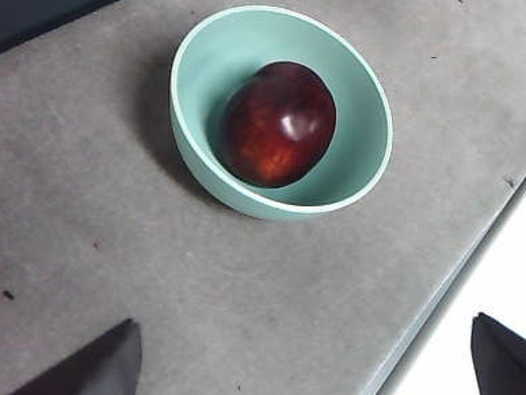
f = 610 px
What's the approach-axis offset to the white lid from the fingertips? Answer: I don't see the white lid anywhere in the frame.
Locate a plum with one point. Answer: (277, 124)
